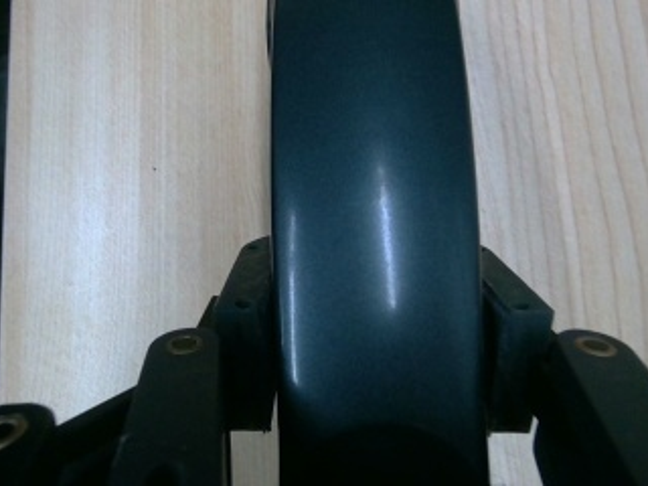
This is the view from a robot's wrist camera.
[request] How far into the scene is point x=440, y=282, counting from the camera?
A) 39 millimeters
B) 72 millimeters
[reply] B
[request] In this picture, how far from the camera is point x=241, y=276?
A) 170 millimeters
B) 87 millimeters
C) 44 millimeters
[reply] B
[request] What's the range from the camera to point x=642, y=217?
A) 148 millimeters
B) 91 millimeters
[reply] A
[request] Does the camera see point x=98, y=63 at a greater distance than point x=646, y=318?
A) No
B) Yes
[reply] B
